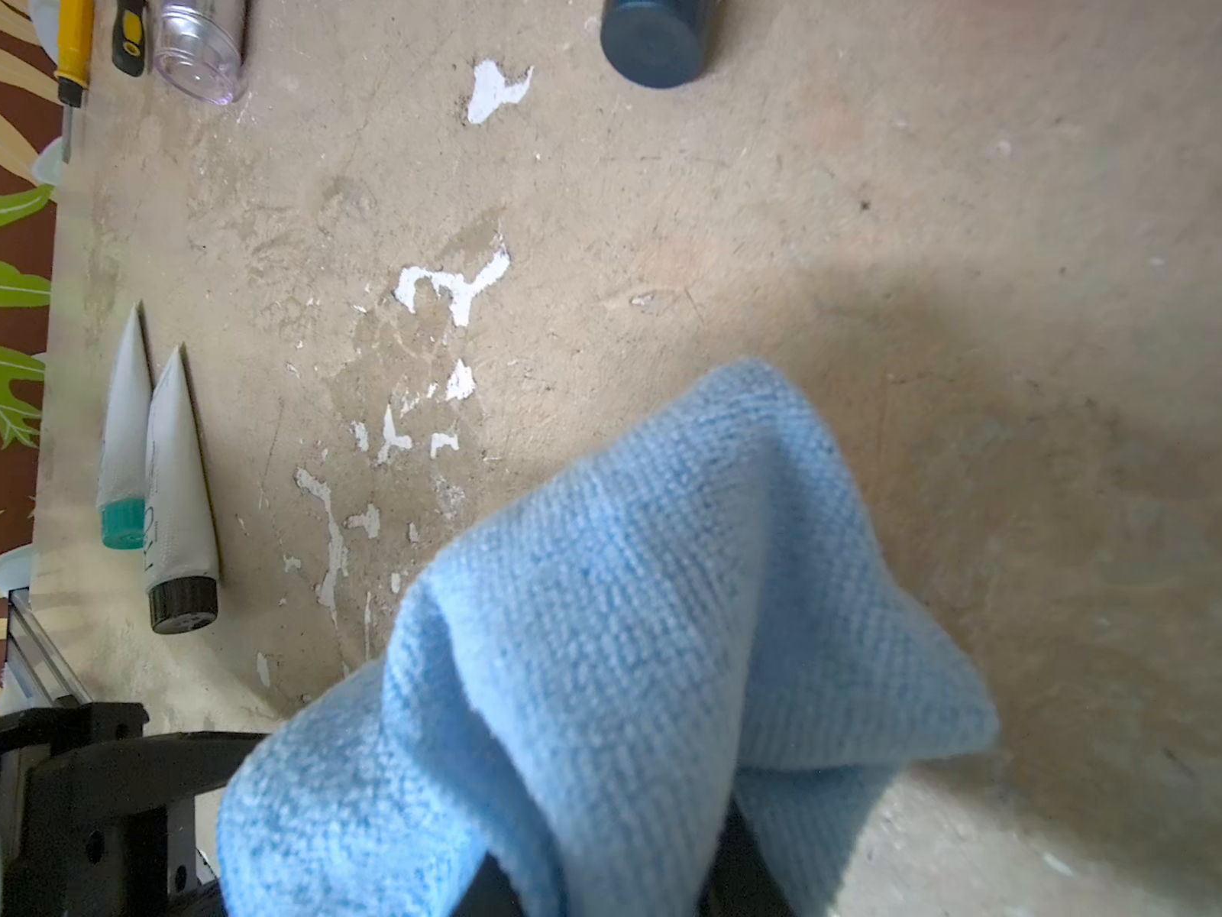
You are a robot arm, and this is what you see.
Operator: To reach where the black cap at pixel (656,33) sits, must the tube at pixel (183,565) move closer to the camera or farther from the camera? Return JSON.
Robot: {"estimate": "closer"}
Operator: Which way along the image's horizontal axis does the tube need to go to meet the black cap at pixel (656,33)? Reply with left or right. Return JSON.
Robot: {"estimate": "right"}
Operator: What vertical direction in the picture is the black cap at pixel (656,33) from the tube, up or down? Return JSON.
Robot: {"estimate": "up"}
